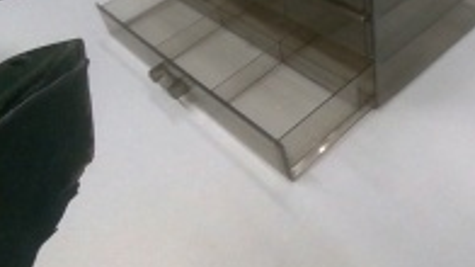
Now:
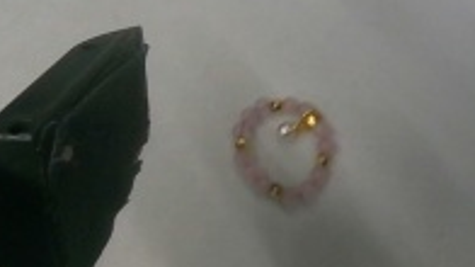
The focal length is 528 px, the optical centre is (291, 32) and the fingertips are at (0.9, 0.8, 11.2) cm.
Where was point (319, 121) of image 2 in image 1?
out of view
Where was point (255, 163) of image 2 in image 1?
out of view
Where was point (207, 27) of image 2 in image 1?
[268, 257]
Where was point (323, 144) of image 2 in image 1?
out of view
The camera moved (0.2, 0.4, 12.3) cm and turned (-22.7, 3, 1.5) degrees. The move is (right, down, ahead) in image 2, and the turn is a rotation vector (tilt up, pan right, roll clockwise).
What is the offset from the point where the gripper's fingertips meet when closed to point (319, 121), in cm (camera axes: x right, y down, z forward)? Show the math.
Same point in image 1: out of view, so can't triangulate
Estimated depth: about 13.8 cm
Right of the camera = (x - centre x) * depth / focal length = (319 - 291) * 13.8 / 528 = 0.7 cm
Down from the camera = (y - centre y) * depth / focal length = (121 - 32) * 13.8 / 528 = 2.3 cm
From the fingertips = (right, down, depth) - fingertips = (0.7, 2.3, 13.8) - (0.9, 0.8, 11.2) = (-0.2, 1.5, 2.6) cm
Between the fingers? no
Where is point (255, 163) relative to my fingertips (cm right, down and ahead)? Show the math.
Same point in image 1: out of view, so can't triangulate
Estimated depth: about 13.4 cm
Right of the camera = (x - centre x) * depth / focal length = (255 - 291) * 13.4 / 528 = -0.9 cm
Down from the camera = (y - centre y) * depth / focal length = (163 - 32) * 13.4 / 528 = 3.3 cm
From the fingertips = (right, down, depth) - fingertips = (-0.9, 3.3, 13.4) - (0.9, 0.8, 11.2) = (-1.8, 2.5, 2.2) cm
Between the fingers? no
